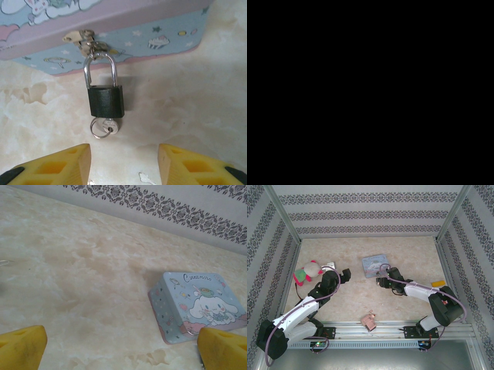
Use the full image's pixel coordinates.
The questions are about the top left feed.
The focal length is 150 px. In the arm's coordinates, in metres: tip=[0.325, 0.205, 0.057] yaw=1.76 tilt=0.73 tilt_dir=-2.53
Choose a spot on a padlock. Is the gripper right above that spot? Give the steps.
Padlock: pixel (106, 101)
Spot straight below the gripper: (142, 143)
Error right in the picture ≈ -0.020 m
Error up in the picture ≈ 0.035 m
Picture right, in the arm's axes = (cos(yaw), sin(yaw)) = (cos(1.76), sin(1.76)) = (-0.188, 0.982)
Picture up, in the arm's axes = (-sin(yaw), cos(yaw)) = (-0.982, -0.188)
Move = error right × picture right + error up × picture up = -0.020 × (-0.188, 0.982) + 0.035 × (-0.982, -0.188) = (-0.031, -0.026) m
New position = tip + move = (0.325, 0.205) + (-0.031, -0.026) = (0.294, 0.179) m
Length of the move = √((-0.031)² + (-0.026)²) = 0.040 m
Lined up (within 0.02 m)? 0.040 ≥ 0.02, so no
